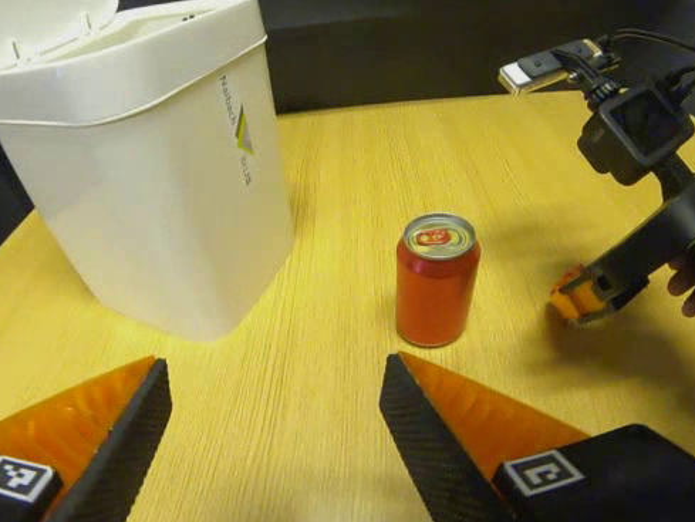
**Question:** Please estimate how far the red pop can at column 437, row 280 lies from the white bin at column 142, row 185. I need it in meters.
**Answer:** 0.207

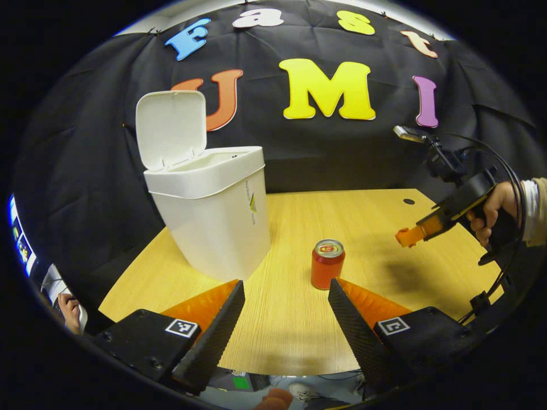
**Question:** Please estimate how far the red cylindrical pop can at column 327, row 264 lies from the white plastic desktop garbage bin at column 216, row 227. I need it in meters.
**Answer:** 0.200

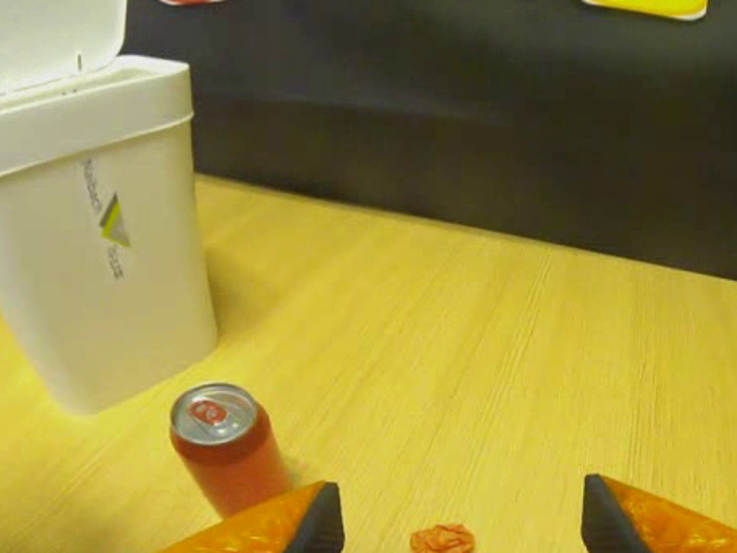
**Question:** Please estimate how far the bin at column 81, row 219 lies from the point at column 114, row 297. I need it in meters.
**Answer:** 0.079

